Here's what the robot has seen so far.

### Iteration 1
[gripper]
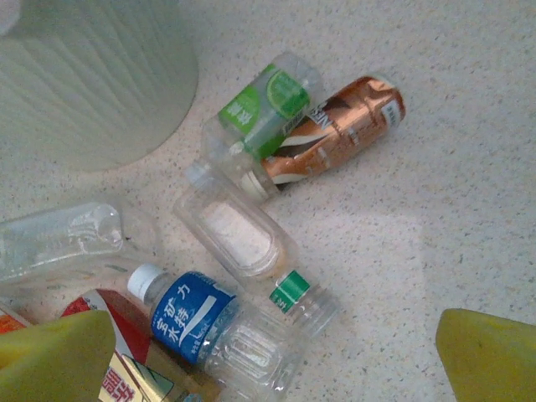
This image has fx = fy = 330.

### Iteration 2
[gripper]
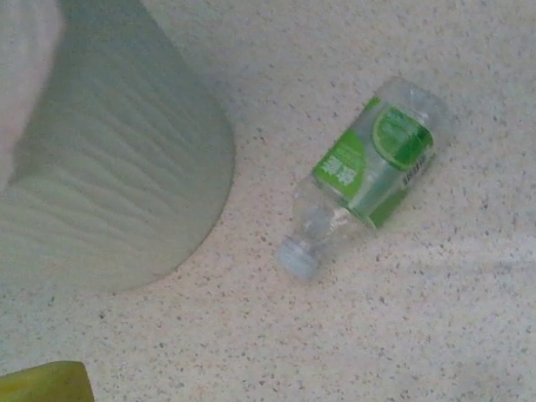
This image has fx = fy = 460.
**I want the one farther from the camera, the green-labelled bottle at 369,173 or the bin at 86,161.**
the green-labelled bottle

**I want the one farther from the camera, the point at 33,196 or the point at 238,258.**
the point at 238,258

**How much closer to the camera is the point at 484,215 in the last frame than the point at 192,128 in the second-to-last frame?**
5 cm

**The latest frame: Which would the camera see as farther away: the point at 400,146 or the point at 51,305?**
the point at 51,305

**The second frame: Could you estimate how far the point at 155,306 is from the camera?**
41 cm

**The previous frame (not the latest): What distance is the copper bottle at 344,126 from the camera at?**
29 cm

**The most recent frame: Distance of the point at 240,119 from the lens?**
44 cm

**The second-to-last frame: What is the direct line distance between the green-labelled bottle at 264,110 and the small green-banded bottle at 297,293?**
16 cm

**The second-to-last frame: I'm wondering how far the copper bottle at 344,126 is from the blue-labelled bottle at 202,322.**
20 cm

